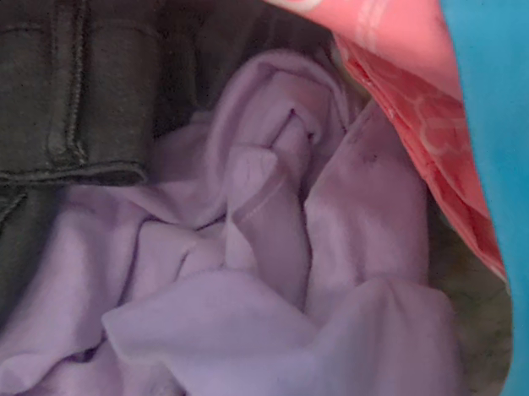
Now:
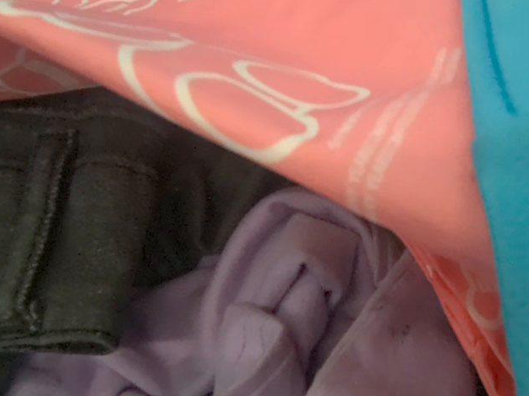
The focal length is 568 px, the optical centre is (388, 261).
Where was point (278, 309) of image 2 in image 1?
[273, 146]
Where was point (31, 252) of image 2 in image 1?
[70, 101]
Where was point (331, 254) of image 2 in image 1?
[312, 103]
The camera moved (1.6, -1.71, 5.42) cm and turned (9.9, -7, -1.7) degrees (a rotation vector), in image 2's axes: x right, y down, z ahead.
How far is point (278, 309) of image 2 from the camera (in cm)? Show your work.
Match in image 1: (273, 146)
Lens distortion: small, but non-square pixels can throw off triangulation
Estimated depth ~ 16.8 cm
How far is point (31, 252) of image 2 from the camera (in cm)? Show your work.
Match in image 1: (70, 101)
Lens distortion: small, but non-square pixels can throw off triangulation
Estimated depth ~ 15.6 cm
